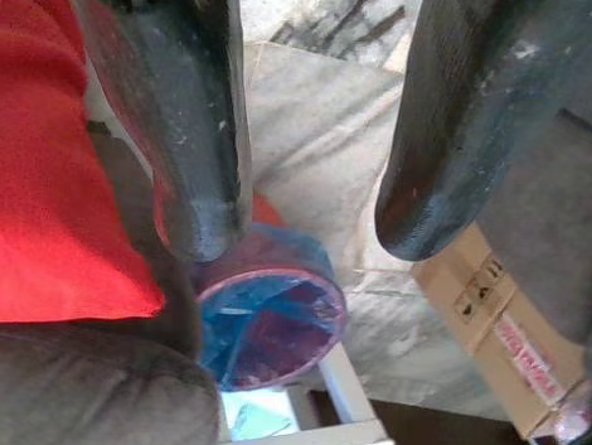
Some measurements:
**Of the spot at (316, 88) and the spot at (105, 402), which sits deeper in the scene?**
spot at (316, 88)

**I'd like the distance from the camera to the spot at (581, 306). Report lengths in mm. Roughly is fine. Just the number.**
584

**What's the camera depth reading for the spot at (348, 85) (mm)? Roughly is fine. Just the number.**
826

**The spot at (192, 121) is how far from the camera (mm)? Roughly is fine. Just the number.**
61

